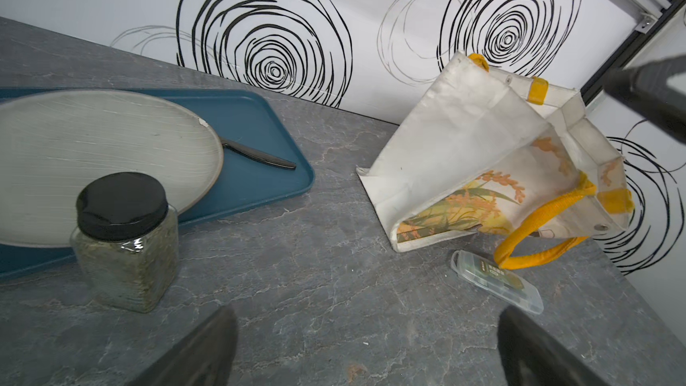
Operator: If you ran a tape measure from the lens to each object, which of the yellow handle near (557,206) or the black-lidded jar would give the larger reading?
Robot: The yellow handle.
Operator: Which is nearer the right edge of the frame, the black-lidded jar or the yellow handle?
Robot: The yellow handle.
Operator: Which way should the black-lidded jar be pushed to move it toward the nearest side edge of the photo, left or right?
Robot: Left.
Operator: To keep a napkin apart from the canvas bag near (496,159), which side of the photo, right or left, should it be placed on?
Robot: Left.
